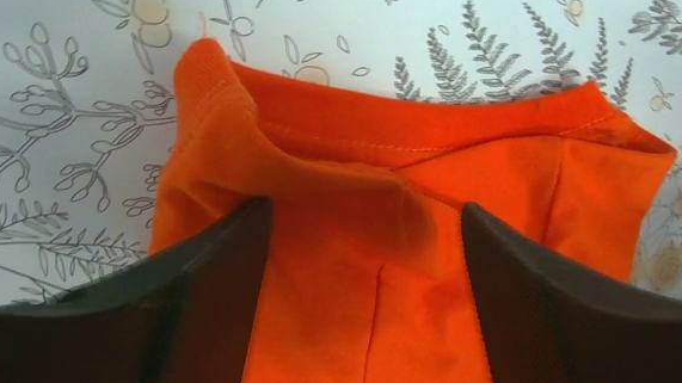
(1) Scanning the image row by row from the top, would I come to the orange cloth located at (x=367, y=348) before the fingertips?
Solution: no
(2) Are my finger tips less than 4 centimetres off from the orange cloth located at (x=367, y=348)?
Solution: no
